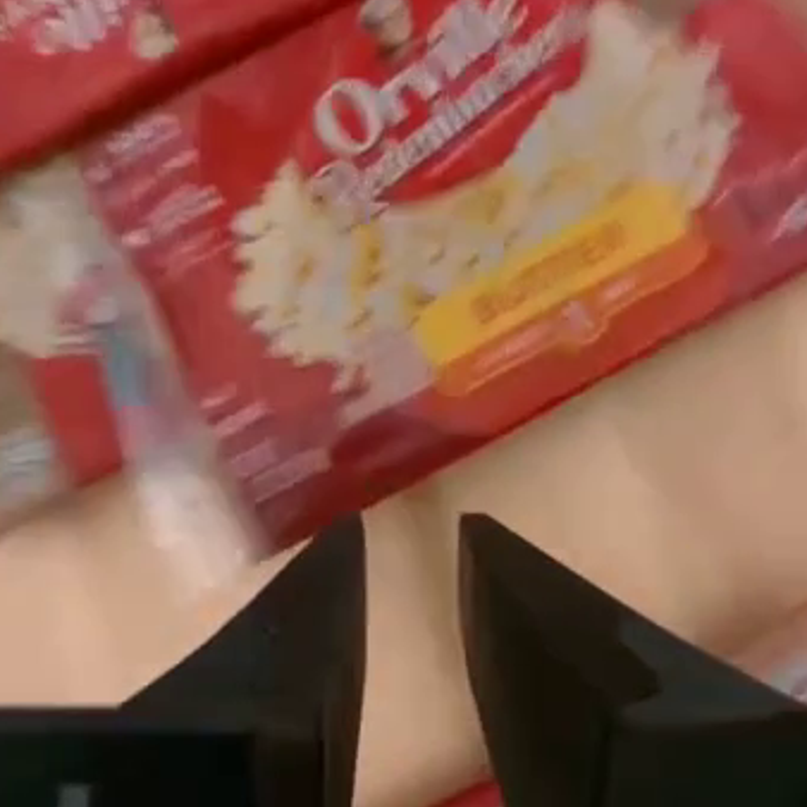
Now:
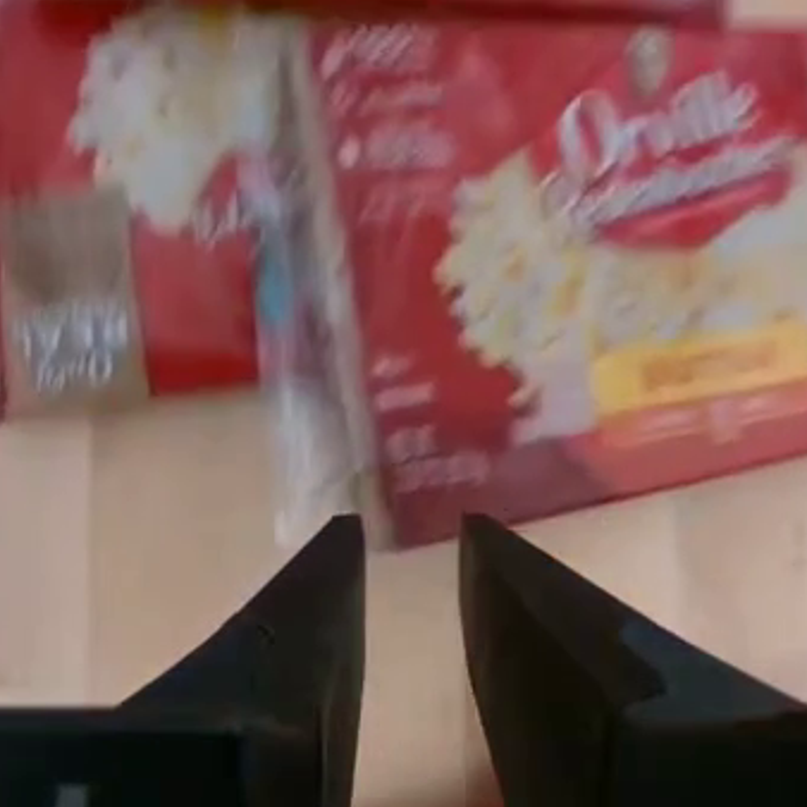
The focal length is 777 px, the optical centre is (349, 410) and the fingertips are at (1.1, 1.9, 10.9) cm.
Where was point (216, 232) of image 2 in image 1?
[83, 345]
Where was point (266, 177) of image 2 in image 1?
[98, 285]
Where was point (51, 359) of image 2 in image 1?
[1, 484]
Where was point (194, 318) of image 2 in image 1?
[88, 418]
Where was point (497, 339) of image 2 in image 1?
[307, 338]
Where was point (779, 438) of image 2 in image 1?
[668, 312]
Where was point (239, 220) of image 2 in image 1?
[101, 330]
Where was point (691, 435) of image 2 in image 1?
[545, 352]
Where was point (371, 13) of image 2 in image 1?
[124, 119]
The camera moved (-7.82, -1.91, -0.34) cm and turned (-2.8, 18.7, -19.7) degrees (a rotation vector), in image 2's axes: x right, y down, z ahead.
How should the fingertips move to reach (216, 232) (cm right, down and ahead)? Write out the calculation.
Same point in image 1: (83, 345)
Lens distortion: small
Corrected for the turn = (83, 345) rotated by (2.8, -18.7, 19.7) degrees = (-192, 139)
Shift in x = -192 - 216 = -408 px
Pixels from centre = -192 - 349 = -541 px
Depth = (focal length * move right - pixels from centre * move ahead) / shift = (777 * (-7.82) - (-541) * (-0.34)) / (-408) = (-6076.14 - 183.94) / (-408) = -6260.08 / (-408) = 15.3 cm
Right of the camera = (x - centre x) * depth / focal length = (216 - 349) * 15.3 / 777 = -2.6 cm
Down from the camera = (y - centre y) * depth / focal length = (232 - 410) * 15.3 / 777 = -3.5 cm
From the fingertips = (right, down, depth) - fingertips = (-2.6, -3.5, 15.3) - (1.1, 1.9, 10.9) = (-3.7, -5.4, 4.4) cm
Would the fingertips close on that exact spot? no
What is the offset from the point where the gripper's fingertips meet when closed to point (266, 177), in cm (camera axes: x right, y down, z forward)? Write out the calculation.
Same point in image 1: (98, 285)
Lens distortion: small
Corrected for the turn = (98, 285) rotated by (2.8, -18.7, 19.7) degrees = (-147, 80)
Shift in x = -147 - 266 = -413 px
Pixels from centre = -147 - 349 = -496 px
Depth = (focal length * move right - pixels from centre * move ahead) / shift = (777 * (-7.82) - (-496) * (-0.34)) / (-413) = (-6076.14 - 168.64) / (-413) = -6244.78 / (-413) = 15.1 cm
Right of the camera = (x - centre x) * depth / focal length = (266 - 349) * 15.1 / 777 = -1.6 cm
Down from the camera = (y - centre y) * depth / focal length = (177 - 410) * 15.1 / 777 = -4.5 cm
From the fingertips = (right, down, depth) - fingertips = (-1.6, -4.5, 15.1) - (1.1, 1.9, 10.9) = (-2.7, -6.4, 4.2) cm
Would the fingertips close on that exact spot? no
